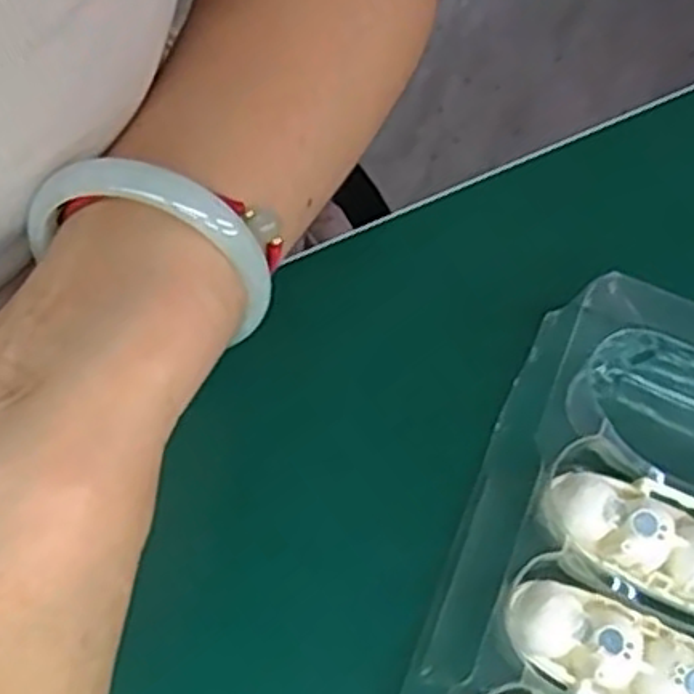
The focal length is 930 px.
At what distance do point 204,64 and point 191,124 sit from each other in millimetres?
16

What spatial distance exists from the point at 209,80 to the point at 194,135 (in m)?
0.015

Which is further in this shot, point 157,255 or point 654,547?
point 654,547

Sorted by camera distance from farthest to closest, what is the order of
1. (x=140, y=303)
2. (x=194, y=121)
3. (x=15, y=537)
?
(x=194, y=121), (x=140, y=303), (x=15, y=537)

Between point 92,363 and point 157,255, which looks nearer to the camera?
point 92,363

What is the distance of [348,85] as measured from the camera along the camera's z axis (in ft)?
0.827

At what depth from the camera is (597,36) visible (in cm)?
134.3

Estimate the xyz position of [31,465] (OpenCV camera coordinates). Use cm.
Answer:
(-5.6, 2.1, 16.4)

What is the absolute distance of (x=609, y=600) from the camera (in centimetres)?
24.1

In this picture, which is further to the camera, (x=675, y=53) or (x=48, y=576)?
(x=675, y=53)

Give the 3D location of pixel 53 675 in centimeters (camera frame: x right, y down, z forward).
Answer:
(-5.3, 5.9, 16.9)

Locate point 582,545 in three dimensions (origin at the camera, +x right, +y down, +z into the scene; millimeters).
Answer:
(59, 50, 243)

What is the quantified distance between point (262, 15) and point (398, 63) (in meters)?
0.044

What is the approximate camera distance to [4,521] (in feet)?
0.523

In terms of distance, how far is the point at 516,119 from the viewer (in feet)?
4.151

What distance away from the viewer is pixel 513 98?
4.180 feet

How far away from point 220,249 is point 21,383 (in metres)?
0.054

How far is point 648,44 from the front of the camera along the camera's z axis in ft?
4.417

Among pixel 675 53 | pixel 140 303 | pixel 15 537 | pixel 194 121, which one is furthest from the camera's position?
pixel 675 53

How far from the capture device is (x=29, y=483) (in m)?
0.162

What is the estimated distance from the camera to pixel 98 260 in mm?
199

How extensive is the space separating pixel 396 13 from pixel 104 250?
12.0cm

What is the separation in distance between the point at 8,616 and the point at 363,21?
0.180 m
